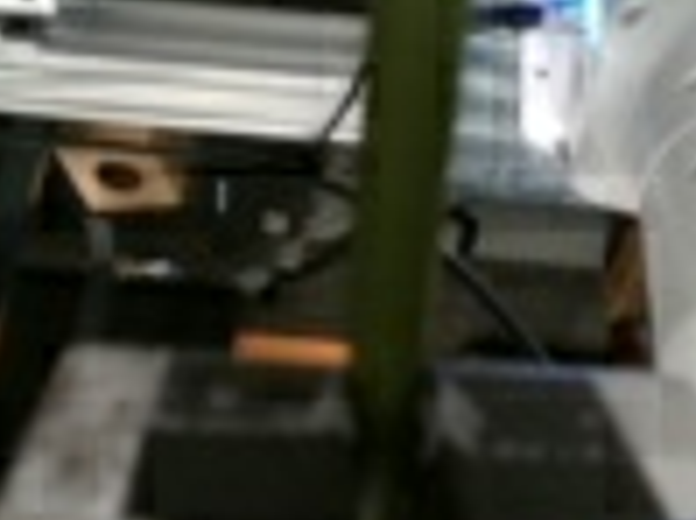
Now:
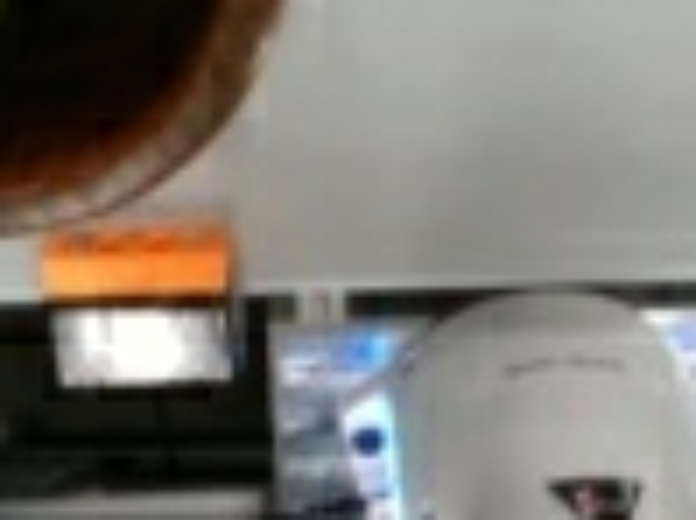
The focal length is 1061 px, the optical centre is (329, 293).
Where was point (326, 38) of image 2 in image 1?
out of view
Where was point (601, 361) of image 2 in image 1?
out of view
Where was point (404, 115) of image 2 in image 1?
out of view
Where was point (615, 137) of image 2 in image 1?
out of view
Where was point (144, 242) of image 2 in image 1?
out of view
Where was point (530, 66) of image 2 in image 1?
out of view
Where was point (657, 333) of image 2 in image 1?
out of view
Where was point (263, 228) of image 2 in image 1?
out of view
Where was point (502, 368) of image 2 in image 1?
out of view
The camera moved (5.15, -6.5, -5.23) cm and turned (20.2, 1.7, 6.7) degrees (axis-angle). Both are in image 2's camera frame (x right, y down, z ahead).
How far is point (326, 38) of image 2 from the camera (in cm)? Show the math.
Same point in image 1: out of view, so can't triangulate
Depth ≈ 29.8 cm
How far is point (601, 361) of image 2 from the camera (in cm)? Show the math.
Same point in image 1: out of view, so can't triangulate
Depth ≈ 46.2 cm
